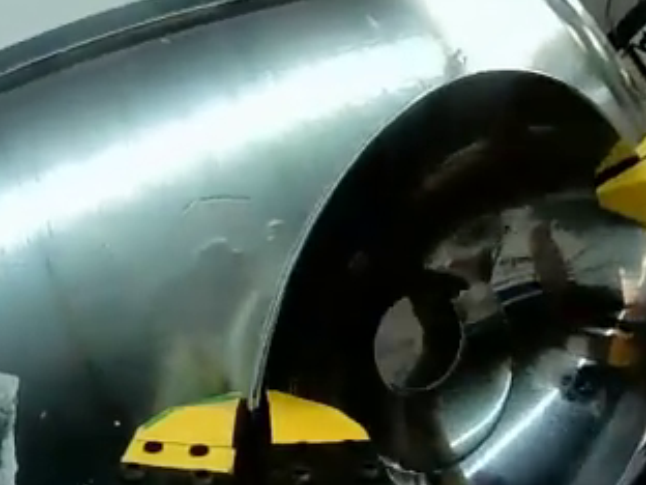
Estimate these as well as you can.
Q: Please tell me the depth of the surface at column 268, row 202 as seen from the camera.
(A) 9 in
(B) 6 in
A: (A)
Q: I'd like to know the distance between the surface at column 104, row 46 and the surface at column 595, row 282.
(A) 11 in
(B) 20 in
(C) 37 in
(D) 6 in
A: (A)
Q: Depth-wise, which is further back, the surface at column 268, row 27 or the surface at column 266, row 245?
(A) the surface at column 266, row 245
(B) the surface at column 268, row 27
A: (B)
Q: Say which is nearer to the lens: the surface at column 203, row 25 or the surface at column 595, row 282.
(A) the surface at column 595, row 282
(B) the surface at column 203, row 25
A: (A)
